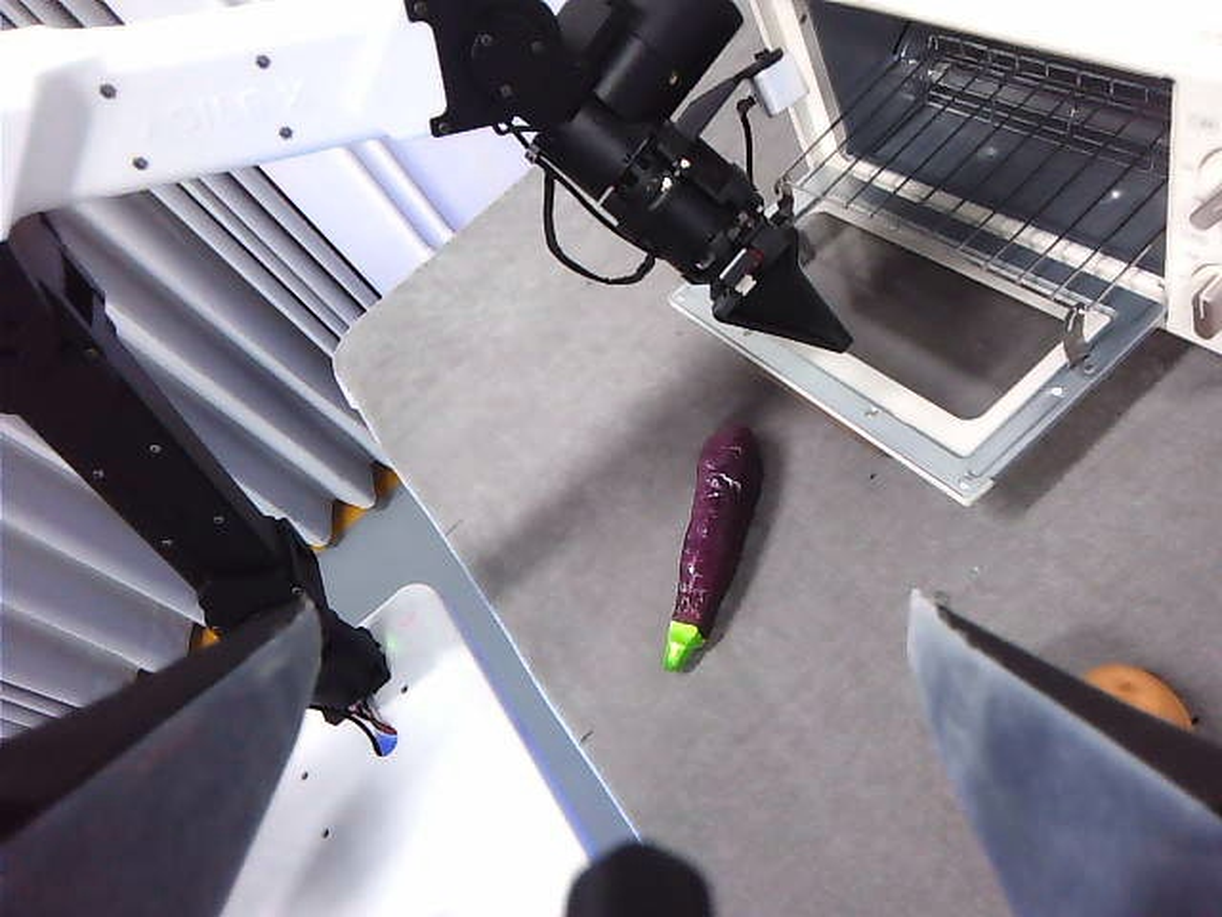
the dark purple eggplant major axis length ... 16.1 cm
est. distance the oven door at (898, 409) to the white ledge at (480, 767) ... 35.1 cm
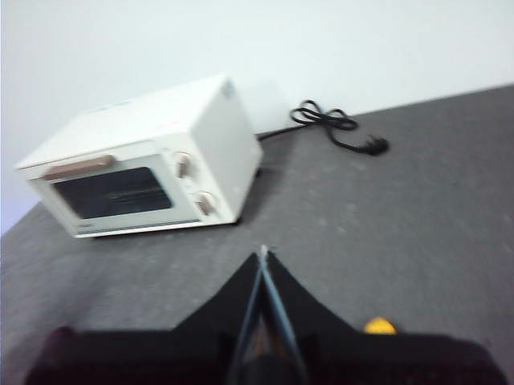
the oven major axis length ... 41.6 cm
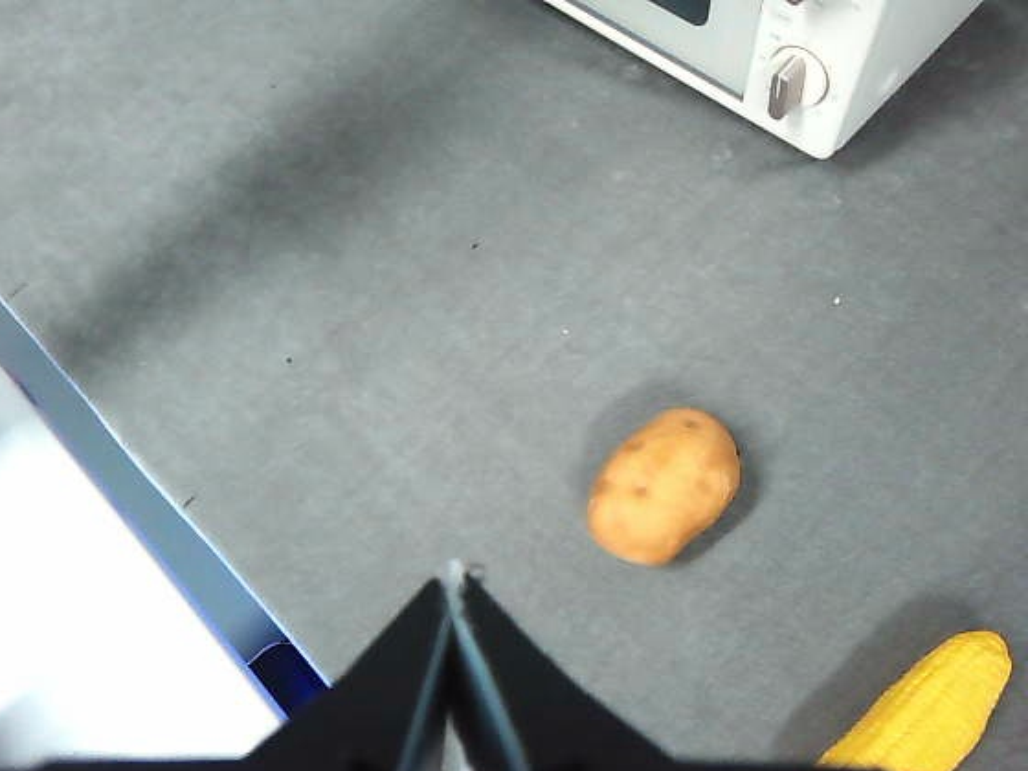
the orange-brown potato major axis length ... 9.1 cm
